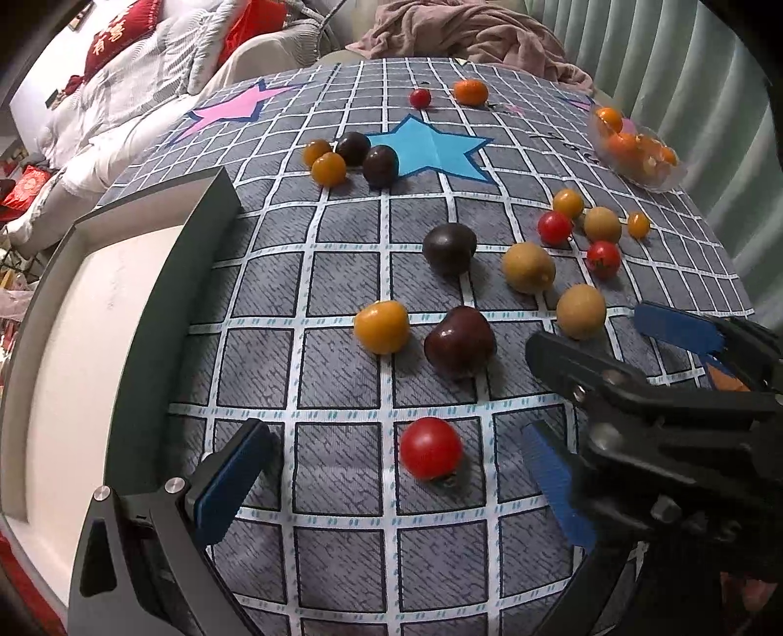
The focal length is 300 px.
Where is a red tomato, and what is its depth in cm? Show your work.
Position in the image: (431, 453)
Opposite edges: (398, 454), (463, 444)
Apparent size = √((463 - 398)² + (454 - 444)²) = 66 px
Physical size ≈ 2.2 cm
Distance from the camera = focal length × physical size / apparent size = 300 × 2.2 / 66 = 10.0 cm
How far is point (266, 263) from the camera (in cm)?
14.7
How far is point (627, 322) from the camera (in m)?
0.134
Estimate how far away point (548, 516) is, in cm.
9.4
